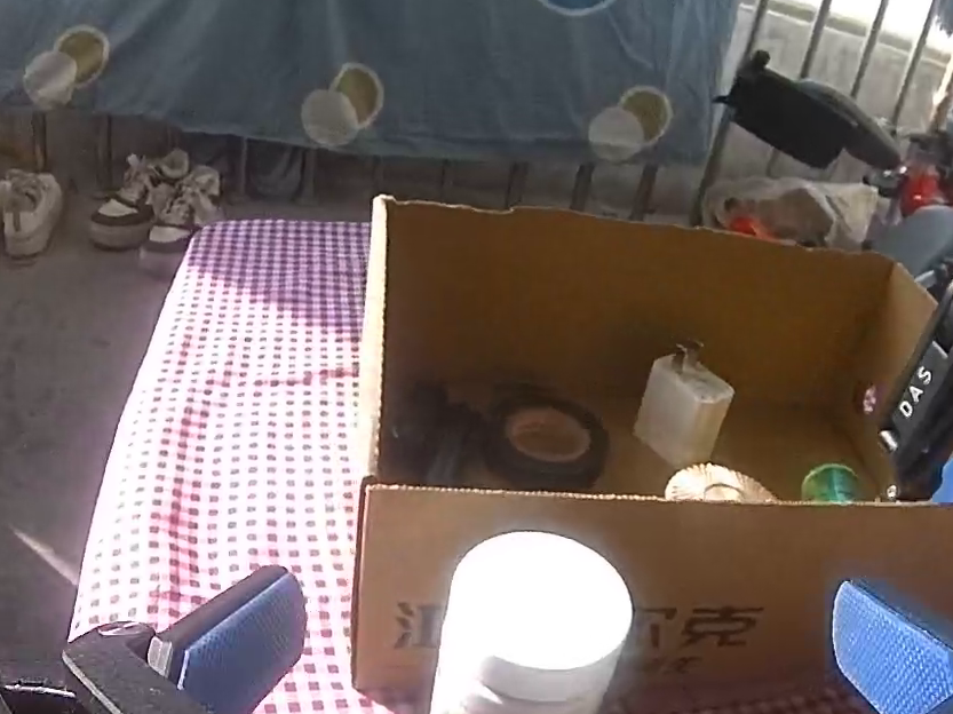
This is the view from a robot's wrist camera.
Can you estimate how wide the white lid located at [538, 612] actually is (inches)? 2.0 inches
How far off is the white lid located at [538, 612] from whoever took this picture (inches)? 9.0 inches
